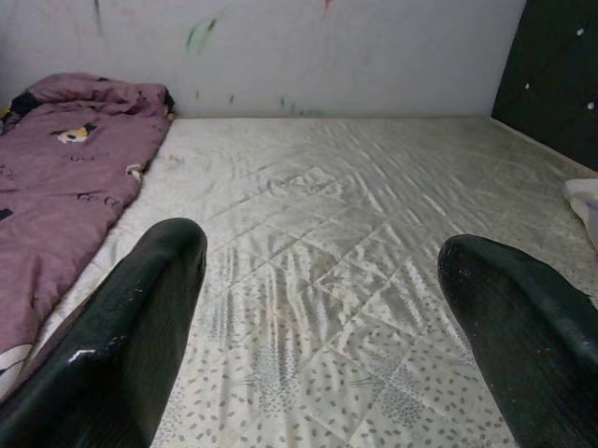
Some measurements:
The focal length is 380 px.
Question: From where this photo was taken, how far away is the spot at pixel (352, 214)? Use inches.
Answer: The camera is 33.1 in from the spot at pixel (352, 214).

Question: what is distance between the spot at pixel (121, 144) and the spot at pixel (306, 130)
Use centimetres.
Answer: The distance is about 57.2 cm.

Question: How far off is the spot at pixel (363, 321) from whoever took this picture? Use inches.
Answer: Looks like 22.7 in.

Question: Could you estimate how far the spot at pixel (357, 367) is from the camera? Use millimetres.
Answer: Estimated at 508 mm.

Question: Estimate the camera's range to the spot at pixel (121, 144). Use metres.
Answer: About 1.045 m.

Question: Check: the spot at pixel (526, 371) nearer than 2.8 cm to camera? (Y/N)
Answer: N

